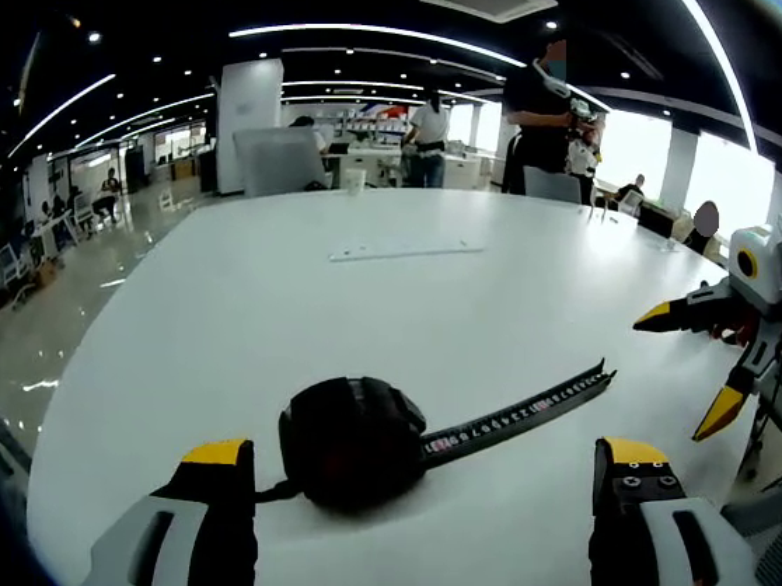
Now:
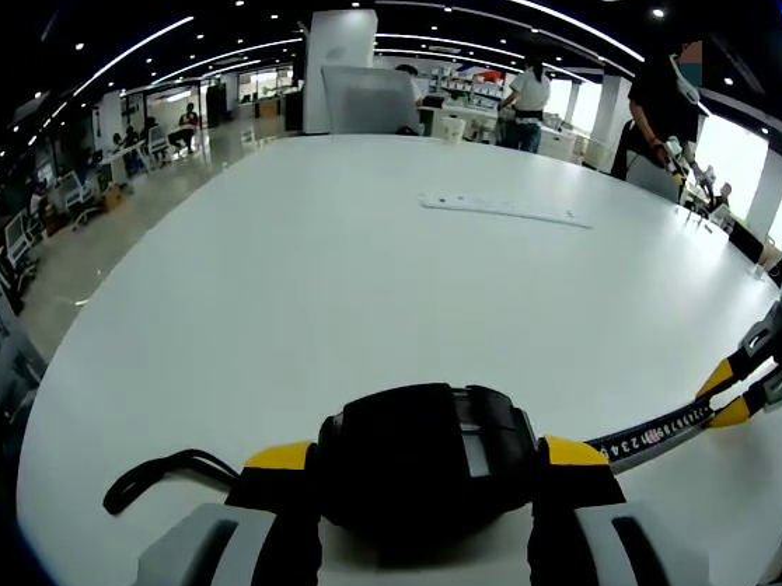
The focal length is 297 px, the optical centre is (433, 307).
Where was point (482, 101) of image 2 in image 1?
[388, 138]
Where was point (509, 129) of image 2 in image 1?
[414, 164]
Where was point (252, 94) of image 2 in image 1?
[168, 155]
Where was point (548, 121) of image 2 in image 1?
[452, 148]
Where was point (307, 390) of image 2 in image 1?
[265, 420]
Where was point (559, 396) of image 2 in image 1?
[458, 392]
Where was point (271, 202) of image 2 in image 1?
[204, 274]
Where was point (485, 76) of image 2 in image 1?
[389, 112]
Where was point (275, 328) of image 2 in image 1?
[231, 380]
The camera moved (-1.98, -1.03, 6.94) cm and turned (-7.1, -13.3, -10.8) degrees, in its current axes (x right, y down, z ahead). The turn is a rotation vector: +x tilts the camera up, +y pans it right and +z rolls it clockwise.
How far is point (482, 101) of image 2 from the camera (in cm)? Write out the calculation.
Same point in image 1: (388, 138)
Lens distortion: too large to triangulate
Depth ≈ 457.5 cm
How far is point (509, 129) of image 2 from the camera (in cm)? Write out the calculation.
Same point in image 1: (414, 164)
Lens distortion: too large to triangulate
Depth ≈ 248.2 cm
